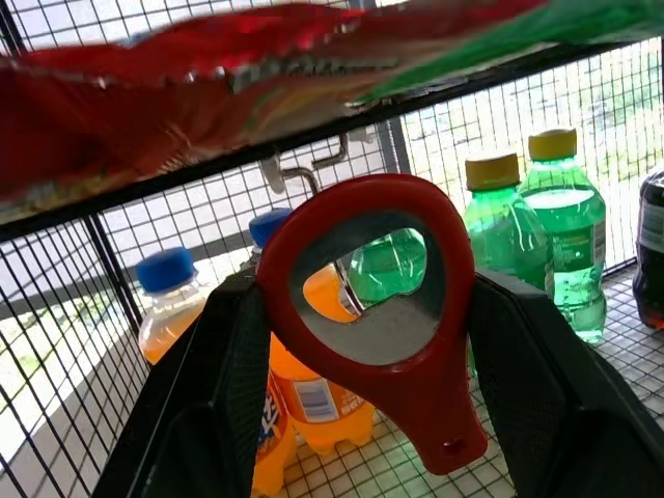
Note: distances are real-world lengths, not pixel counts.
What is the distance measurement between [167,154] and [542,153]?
263 mm

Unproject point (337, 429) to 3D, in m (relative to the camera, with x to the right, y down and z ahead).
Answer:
(0.003, 0.114, 0.257)

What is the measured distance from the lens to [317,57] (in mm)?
68

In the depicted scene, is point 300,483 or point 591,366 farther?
point 300,483

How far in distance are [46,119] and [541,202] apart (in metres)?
0.28

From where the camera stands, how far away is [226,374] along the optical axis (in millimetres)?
64

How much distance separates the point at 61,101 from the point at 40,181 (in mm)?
16

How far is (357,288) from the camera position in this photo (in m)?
0.25

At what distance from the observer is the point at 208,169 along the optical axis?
8.1 centimetres

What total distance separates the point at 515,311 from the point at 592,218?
24.7 centimetres

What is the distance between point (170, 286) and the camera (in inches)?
8.34

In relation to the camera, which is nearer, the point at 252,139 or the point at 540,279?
the point at 252,139

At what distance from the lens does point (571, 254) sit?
27.6cm

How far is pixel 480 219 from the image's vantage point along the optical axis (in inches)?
9.75

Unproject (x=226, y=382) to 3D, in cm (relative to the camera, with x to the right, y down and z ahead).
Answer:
(-1.6, 2.1, 6.3)

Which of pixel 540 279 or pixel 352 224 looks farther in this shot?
pixel 540 279

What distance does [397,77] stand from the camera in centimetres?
8.2
